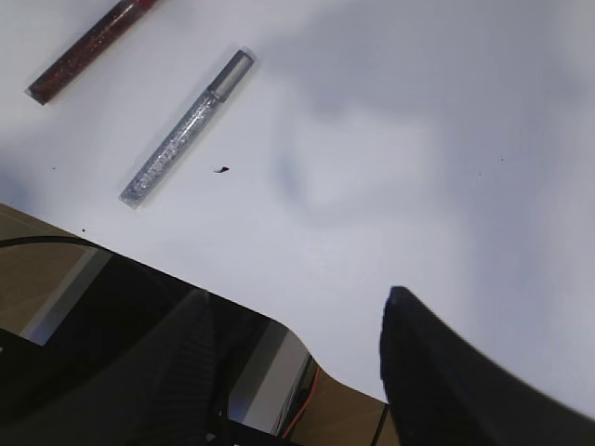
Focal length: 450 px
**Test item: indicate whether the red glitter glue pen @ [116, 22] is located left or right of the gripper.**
left

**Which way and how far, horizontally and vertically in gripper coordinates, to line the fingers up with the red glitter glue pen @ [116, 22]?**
left: 10.8cm, up: 5.8cm

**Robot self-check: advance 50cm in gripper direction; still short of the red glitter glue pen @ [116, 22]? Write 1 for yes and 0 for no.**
0

